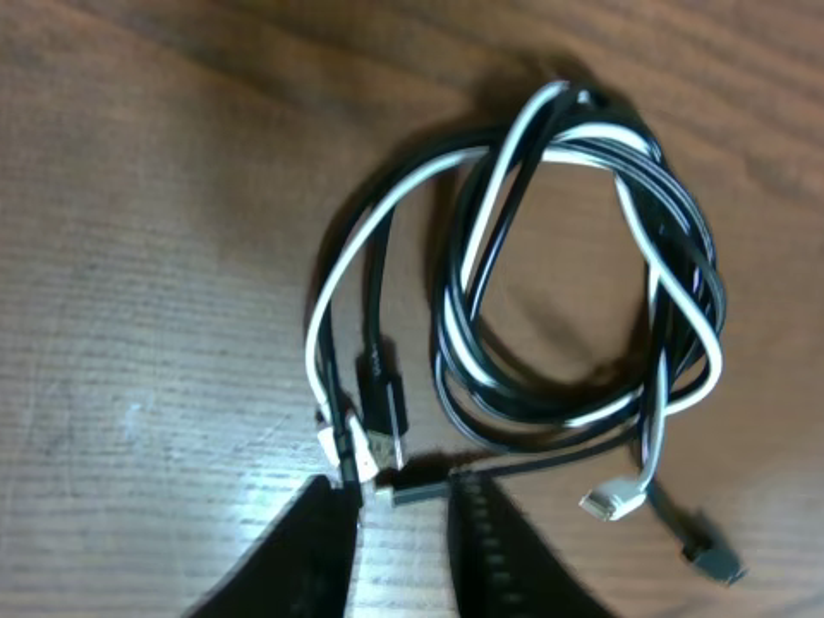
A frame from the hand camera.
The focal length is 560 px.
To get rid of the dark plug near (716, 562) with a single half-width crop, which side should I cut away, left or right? right
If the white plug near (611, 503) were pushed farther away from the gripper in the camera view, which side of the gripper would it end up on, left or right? right
